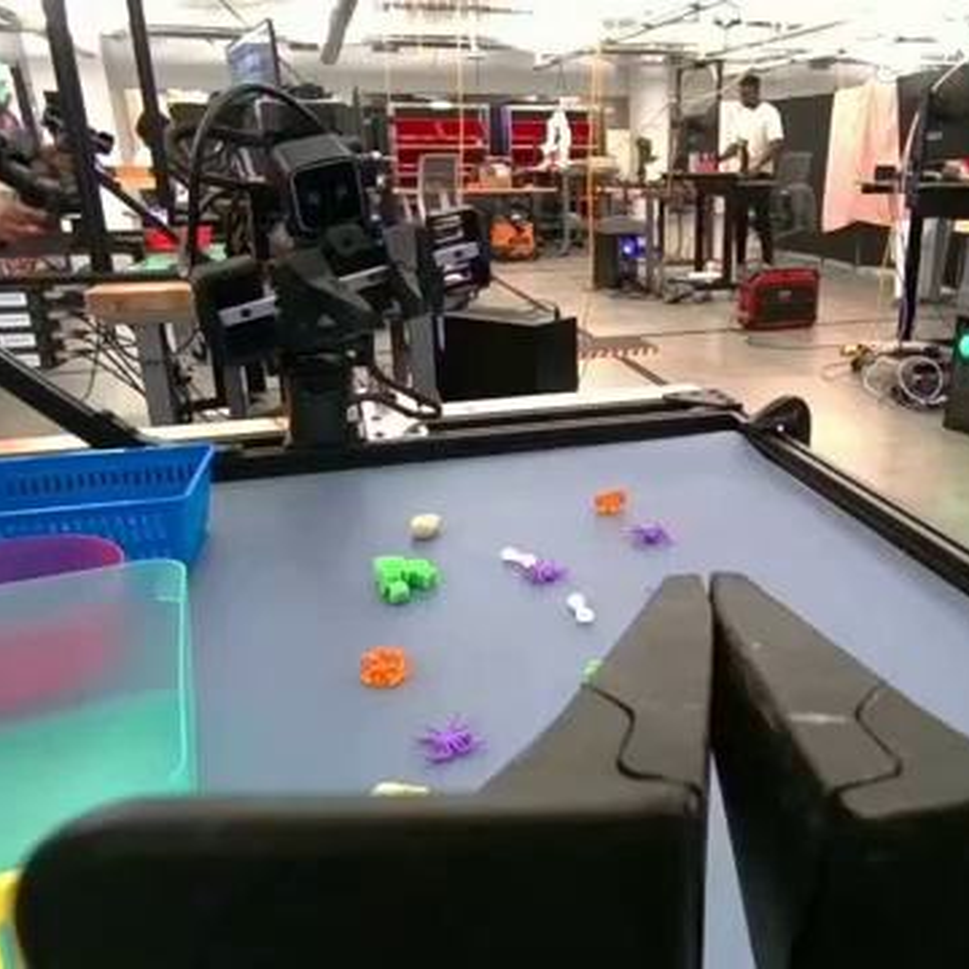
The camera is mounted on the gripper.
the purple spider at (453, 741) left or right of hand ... left
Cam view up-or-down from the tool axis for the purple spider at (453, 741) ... down
